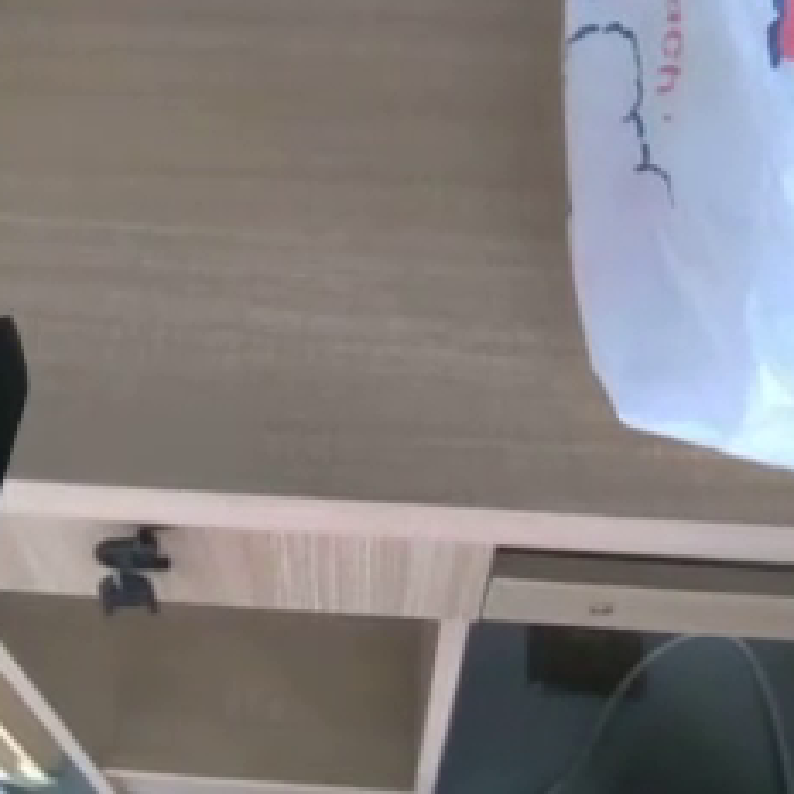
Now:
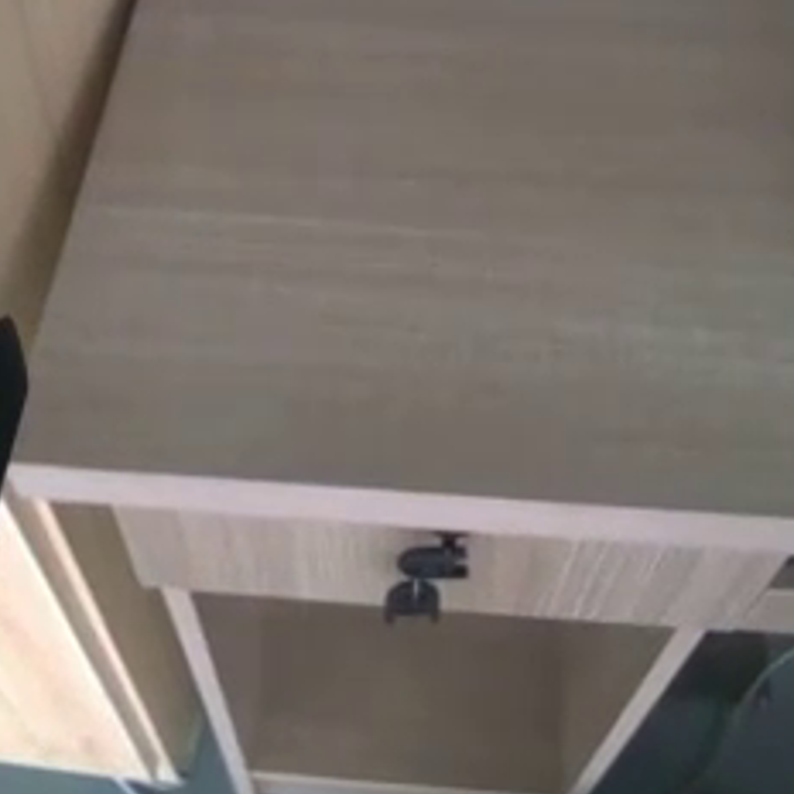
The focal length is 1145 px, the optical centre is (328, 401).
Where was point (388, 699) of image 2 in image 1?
[248, 696]
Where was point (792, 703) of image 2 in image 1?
[668, 697]
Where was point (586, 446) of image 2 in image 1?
[261, 435]
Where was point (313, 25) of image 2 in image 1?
[62, 24]
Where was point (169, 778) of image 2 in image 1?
[36, 777]
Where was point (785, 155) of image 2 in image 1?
[512, 145]
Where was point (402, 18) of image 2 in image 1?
[152, 16]
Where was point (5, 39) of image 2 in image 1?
out of view
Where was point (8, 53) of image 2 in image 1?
out of view
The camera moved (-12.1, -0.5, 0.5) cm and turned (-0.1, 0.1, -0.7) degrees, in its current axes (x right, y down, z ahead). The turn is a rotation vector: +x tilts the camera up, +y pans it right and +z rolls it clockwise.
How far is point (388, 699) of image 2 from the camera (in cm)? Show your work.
Same point in image 1: (248, 696)
Lens distortion: small
With the camera's turn undone = (248, 696) rotated by (0.1, -0.1, 0.7) degrees = (242, 693)
Disparity in x = 242 − 388 = -146 px
Pixels from centre = 242 − 328 = -86 px
Depth = (focal length × move right − pixels from centre × move ahead) ÷ disparity = (1145 × (-12.1) − (-86) × 0.5) ÷ (-146) = (-13854.5 − (-43)) ÷ (-146) = -13811.5 ÷ (-146) = 94.6 cm
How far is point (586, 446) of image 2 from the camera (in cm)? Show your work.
Same point in image 1: (261, 435)
Lens distortion: small
With the camera's turn undone = (261, 435) rotated by (0.1, -0.1, 0.7) degrees = (259, 432)
Disparity in x = 259 − 586 = -327 px
Pixels from centre = 259 − 328 = -69 px
Depth = (focal length × move right − pixels from centre × move ahead) ÷ disparity = (1145 × (-12.1) − (-69) × 0.5) ÷ (-327) = (-13854.5 − (-34.5)) ÷ (-327) = -13820 ÷ (-327) = 42.3 cm
